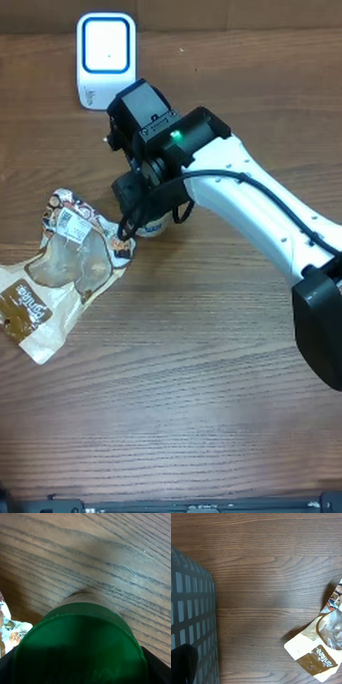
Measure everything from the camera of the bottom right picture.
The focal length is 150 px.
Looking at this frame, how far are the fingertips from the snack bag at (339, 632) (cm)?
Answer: 28.7cm
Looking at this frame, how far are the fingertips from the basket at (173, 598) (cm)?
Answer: 13.2cm
